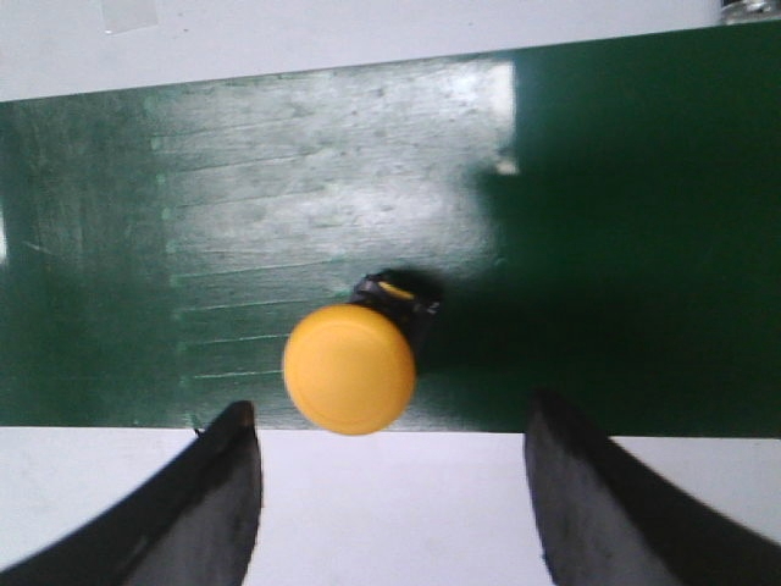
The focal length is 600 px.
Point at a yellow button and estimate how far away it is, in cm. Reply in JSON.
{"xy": [348, 369], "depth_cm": 18.0}
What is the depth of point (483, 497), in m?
0.317
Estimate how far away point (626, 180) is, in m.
0.216
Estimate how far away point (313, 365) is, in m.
0.184
